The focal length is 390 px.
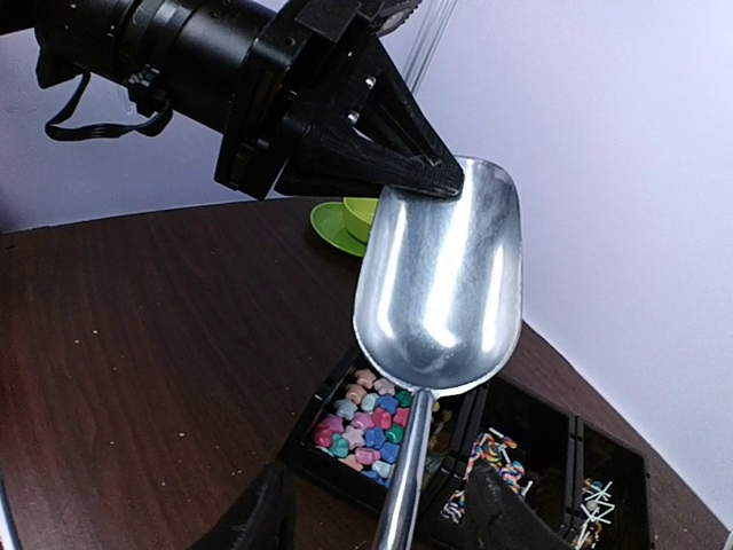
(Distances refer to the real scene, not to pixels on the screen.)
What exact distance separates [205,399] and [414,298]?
0.259 metres

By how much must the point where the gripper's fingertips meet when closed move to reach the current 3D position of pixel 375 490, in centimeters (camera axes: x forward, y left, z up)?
(17.3, 0.0, -11.2)

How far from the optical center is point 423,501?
259 mm

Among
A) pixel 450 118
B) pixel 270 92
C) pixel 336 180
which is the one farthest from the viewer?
pixel 450 118

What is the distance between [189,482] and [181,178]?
0.466 m

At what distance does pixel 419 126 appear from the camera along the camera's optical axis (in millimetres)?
159

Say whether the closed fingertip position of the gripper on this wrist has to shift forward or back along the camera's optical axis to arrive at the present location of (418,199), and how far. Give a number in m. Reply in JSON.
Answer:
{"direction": "forward", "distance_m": 0.073}

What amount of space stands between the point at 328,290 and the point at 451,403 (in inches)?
8.64

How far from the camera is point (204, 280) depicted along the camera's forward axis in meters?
0.431

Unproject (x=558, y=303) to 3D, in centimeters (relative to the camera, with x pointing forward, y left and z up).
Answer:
(59.7, -31.0, -5.1)

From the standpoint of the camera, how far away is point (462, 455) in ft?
0.908

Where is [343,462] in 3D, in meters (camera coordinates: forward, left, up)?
(0.303, 0.025, -0.161)

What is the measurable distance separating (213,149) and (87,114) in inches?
8.47

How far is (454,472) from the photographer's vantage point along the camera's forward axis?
26.3 cm

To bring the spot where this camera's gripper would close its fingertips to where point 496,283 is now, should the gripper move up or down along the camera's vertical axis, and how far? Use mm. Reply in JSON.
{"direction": "up", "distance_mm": 50}

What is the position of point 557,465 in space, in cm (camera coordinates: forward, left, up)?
(31.5, -17.9, -18.7)

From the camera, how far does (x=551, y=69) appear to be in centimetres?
52.8

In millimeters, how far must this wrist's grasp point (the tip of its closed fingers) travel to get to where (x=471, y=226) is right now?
111

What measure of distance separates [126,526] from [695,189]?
735 mm

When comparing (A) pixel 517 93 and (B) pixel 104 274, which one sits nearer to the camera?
(B) pixel 104 274

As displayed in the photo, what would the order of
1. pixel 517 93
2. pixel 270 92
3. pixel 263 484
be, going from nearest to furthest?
pixel 263 484 → pixel 270 92 → pixel 517 93

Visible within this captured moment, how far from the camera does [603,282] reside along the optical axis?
1.759 ft

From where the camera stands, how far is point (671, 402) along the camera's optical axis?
1.526 ft

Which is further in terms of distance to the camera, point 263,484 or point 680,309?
point 680,309

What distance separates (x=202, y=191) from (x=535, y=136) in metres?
0.561

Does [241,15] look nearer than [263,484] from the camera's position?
No

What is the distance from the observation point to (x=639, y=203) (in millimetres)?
475
